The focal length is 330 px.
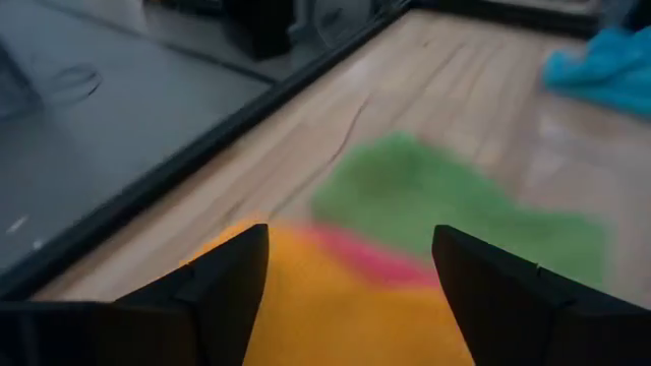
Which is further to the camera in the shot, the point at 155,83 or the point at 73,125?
the point at 155,83

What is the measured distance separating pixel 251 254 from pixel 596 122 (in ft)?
1.437

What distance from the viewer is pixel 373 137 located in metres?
0.350

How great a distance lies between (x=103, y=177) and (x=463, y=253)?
5.950 ft

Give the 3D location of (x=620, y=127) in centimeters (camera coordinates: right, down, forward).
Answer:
(32.3, -6.4, 35.9)

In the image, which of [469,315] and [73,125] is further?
[73,125]

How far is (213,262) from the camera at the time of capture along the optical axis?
74 millimetres

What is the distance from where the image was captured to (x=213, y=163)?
32.3 centimetres

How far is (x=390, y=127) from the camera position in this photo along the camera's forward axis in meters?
0.364

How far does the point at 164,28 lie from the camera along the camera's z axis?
107.95 inches

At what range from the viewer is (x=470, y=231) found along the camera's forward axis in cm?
26.5

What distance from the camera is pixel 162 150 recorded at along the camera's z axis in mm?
1655

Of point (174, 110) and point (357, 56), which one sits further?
point (174, 110)

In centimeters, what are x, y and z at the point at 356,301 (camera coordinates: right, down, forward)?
(1.9, 7.9, 22.5)

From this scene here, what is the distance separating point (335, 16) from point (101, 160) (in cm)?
198.5

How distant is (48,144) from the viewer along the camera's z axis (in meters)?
1.704

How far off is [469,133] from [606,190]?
131 millimetres

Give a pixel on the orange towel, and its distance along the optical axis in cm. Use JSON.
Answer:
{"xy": [336, 304], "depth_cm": 22.3}
